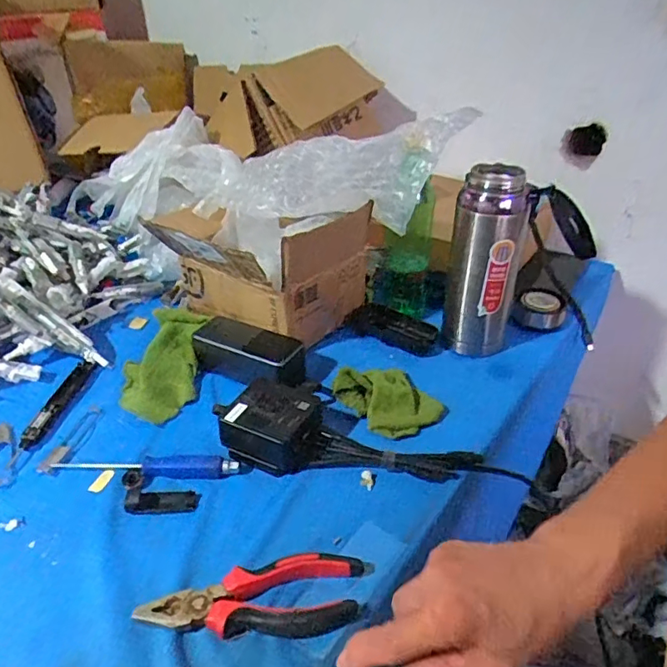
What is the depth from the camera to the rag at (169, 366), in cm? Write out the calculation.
Opposite edges: (172, 307), (154, 424)
Actual size parallel to the image plane ≈ 14.1 cm
Apparent size = √((172 − 154)² + (424 − 307)²) = 118 px
Focal length ≈ 530 px
Distance from the camera = focal length × actual size / apparent size = 530 × 14.1 / 118 = 63.3 cm
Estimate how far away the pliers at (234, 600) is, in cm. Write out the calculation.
Opposite edges: (134, 609), (359, 609)
Actual size parallel to the image plane ≈ 16.8 cm
Apparent size = 359 − 134 = 225 px
Distance from the camera = focal length × actual size / apparent size = 530 × 16.8 / 225 = 39.6 cm
